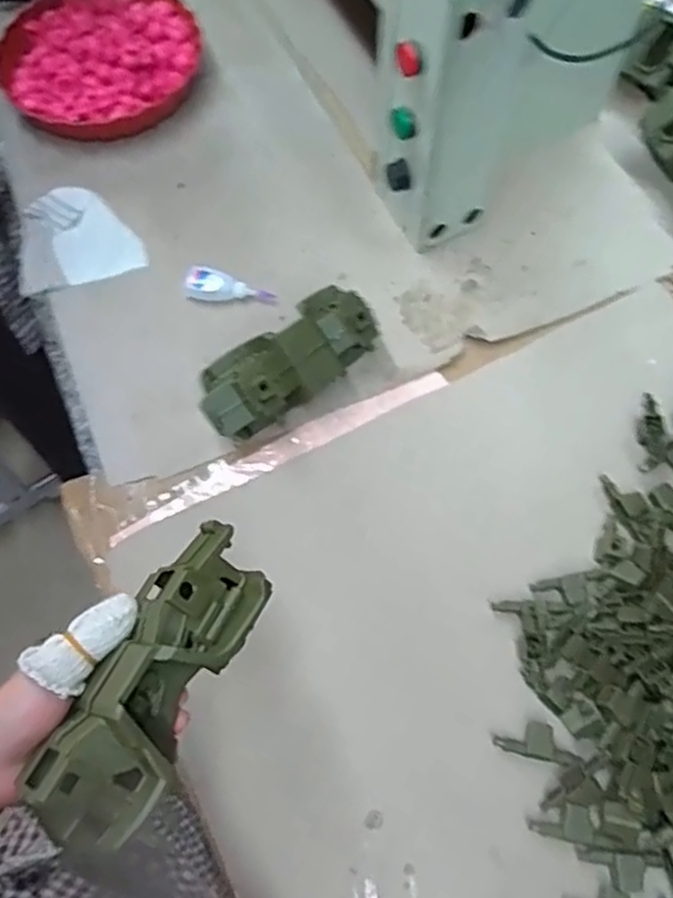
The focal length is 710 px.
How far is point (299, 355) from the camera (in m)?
0.639
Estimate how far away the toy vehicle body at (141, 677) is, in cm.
40.3
